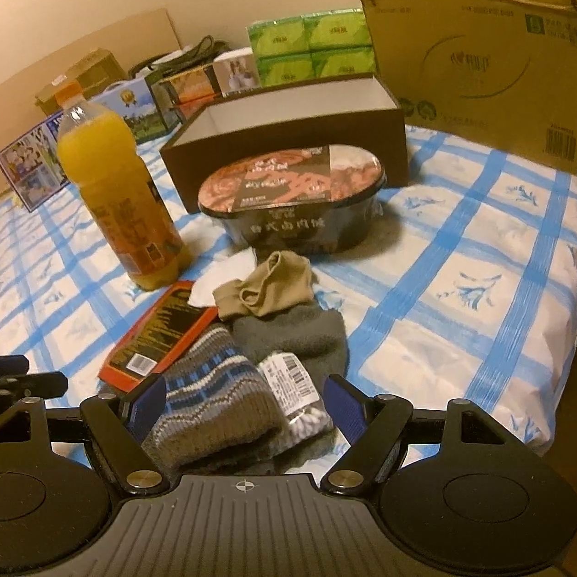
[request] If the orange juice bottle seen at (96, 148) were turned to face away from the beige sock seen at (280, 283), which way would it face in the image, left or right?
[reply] left
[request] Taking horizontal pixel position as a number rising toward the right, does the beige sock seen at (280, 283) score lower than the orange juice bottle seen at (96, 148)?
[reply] no
